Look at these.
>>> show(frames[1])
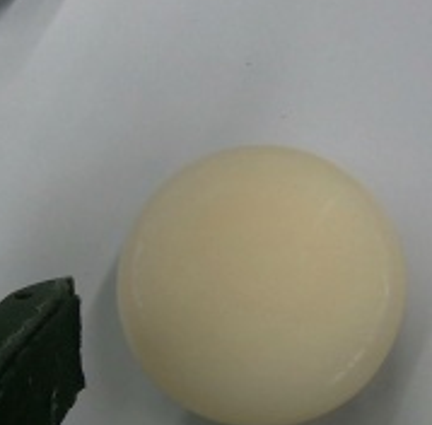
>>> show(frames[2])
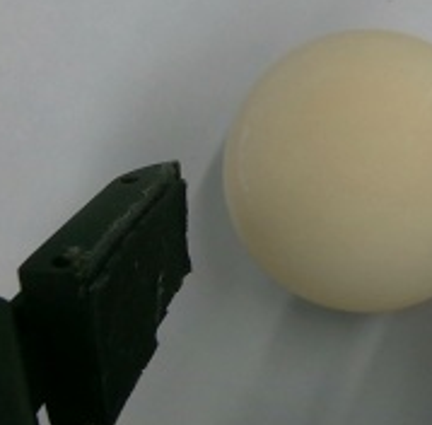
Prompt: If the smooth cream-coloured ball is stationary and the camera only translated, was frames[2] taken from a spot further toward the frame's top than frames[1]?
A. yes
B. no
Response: B.

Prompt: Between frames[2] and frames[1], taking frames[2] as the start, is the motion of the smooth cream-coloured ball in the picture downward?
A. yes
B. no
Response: A.

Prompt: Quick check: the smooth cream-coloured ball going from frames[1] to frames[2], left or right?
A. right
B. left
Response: A.

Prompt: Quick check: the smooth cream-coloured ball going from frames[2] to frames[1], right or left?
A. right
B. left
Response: B.

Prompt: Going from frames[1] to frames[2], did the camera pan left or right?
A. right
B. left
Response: B.

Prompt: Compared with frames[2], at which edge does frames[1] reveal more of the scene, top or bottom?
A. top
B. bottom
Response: A.

